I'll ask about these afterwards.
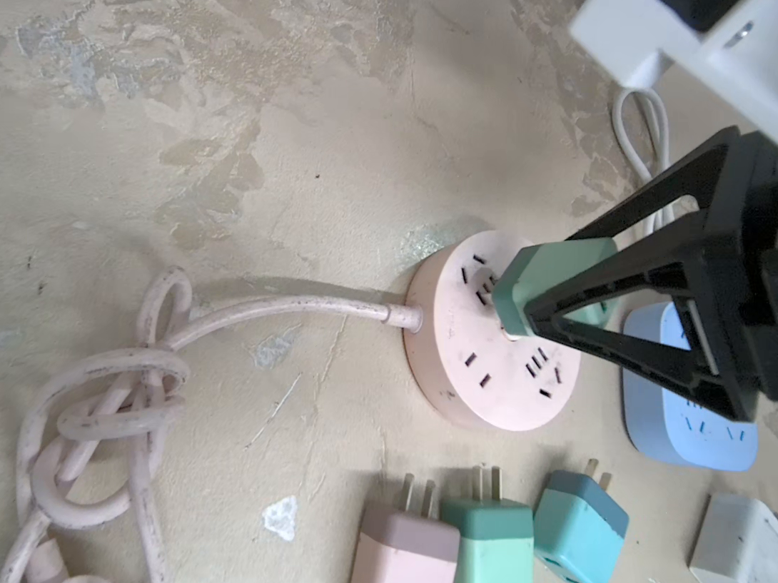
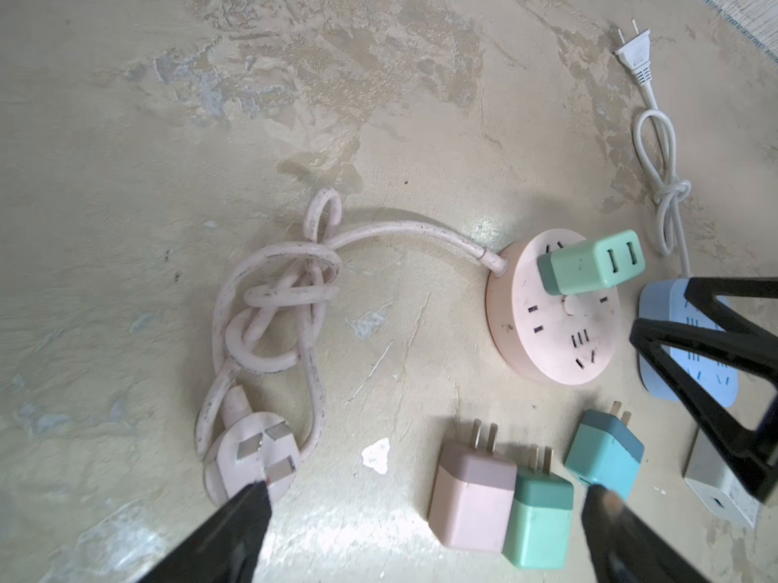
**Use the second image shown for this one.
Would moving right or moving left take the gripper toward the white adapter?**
left

